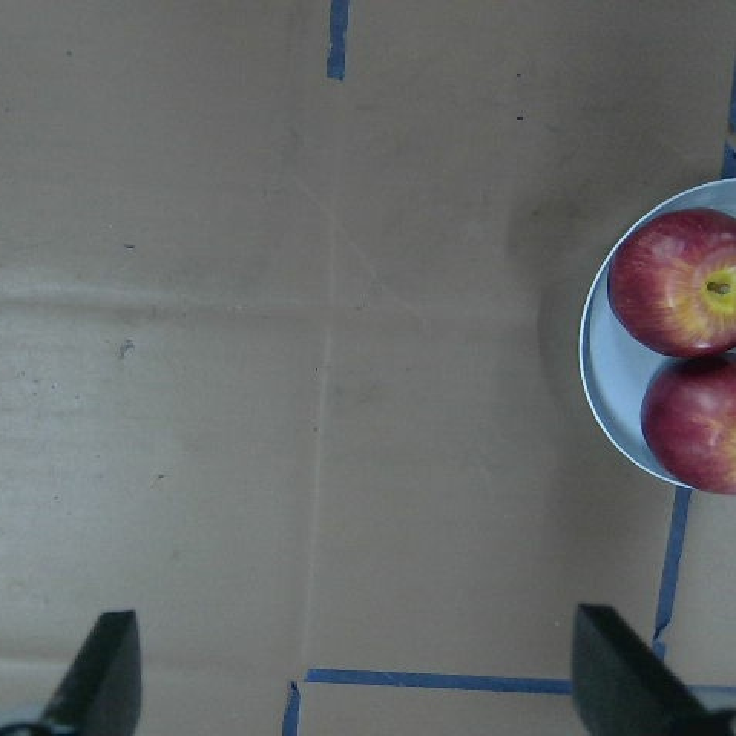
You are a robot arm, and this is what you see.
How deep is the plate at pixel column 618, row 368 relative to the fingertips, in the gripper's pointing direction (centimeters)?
26.7 centimeters or so.

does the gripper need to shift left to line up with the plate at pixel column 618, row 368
No

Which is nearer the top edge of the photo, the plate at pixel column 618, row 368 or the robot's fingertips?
The plate at pixel column 618, row 368 is nearer the top of the photo than the robot's fingertips.

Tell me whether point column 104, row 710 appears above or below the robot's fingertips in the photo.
In the photo, point column 104, row 710 is below the robot's fingertips.

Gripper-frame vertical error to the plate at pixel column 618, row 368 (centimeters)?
Go 3.1 centimeters up.

